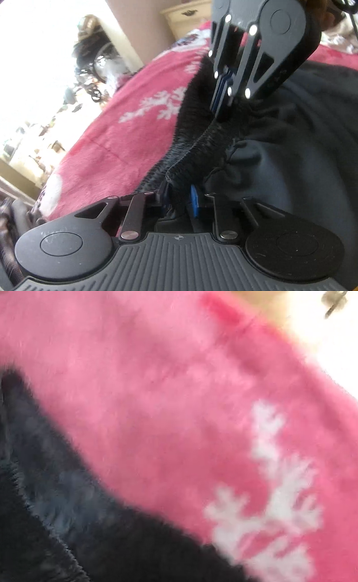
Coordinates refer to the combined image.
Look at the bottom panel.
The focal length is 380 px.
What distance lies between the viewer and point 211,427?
0.738ft

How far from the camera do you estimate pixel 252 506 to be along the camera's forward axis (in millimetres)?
199

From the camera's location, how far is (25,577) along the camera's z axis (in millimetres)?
129

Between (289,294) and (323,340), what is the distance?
0.300 meters

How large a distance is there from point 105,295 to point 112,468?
155 millimetres

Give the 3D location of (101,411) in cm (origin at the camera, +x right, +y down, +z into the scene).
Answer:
(-4.3, -1.4, 21.3)

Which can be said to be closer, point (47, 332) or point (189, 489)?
point (189, 489)

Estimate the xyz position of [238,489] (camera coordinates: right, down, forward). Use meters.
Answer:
(0.032, 0.028, 0.203)

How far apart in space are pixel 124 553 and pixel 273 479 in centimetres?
9.6

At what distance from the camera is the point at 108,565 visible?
0.531 feet

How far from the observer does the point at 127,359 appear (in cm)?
24.2

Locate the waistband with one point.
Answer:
(37, 545)

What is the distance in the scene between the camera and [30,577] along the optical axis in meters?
0.128

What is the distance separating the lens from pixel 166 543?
170mm

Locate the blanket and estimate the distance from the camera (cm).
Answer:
[213, 380], 25.1 cm

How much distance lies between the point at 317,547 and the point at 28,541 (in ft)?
0.486

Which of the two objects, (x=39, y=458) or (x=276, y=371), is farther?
(x=276, y=371)

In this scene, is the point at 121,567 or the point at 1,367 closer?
the point at 121,567

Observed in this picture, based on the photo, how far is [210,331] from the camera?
0.285m
